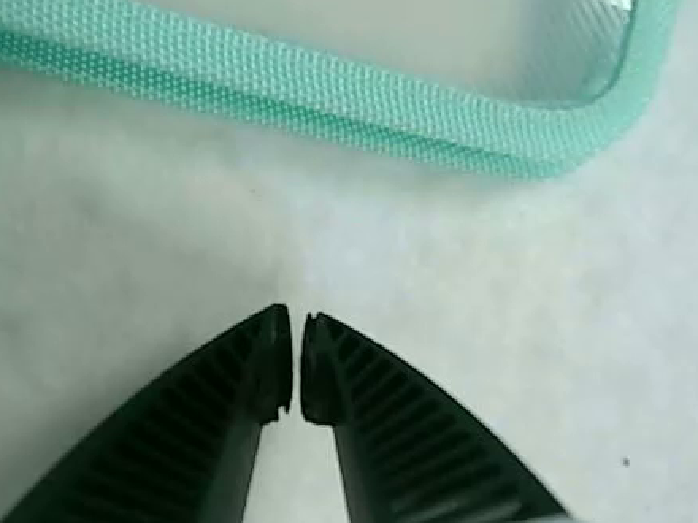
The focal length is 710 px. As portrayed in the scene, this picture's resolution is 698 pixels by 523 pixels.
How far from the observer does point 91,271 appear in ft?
0.452

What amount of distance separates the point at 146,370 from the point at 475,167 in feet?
0.252

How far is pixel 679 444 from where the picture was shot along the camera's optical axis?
0.145m

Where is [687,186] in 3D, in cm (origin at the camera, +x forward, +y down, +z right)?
(14.9, -1.6, 7.1)

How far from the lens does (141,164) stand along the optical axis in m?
0.141

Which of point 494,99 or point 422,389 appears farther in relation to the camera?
point 494,99

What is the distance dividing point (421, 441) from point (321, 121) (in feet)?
0.231

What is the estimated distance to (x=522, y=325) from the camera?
14.6cm

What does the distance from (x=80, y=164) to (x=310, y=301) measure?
0.052m

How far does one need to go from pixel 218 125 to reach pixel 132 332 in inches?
1.72

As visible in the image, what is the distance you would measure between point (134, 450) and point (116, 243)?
53 mm

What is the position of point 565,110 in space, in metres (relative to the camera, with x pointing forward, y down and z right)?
(0.145, -0.031, 0.044)

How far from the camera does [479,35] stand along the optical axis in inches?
5.72

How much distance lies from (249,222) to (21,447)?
0.059m

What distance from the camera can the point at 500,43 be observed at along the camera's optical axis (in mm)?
146

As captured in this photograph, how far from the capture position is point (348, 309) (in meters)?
0.143

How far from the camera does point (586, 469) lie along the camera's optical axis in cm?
14.3

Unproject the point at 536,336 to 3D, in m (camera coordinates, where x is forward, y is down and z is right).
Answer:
(0.146, 0.015, 0.038)

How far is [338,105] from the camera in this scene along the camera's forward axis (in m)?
0.138
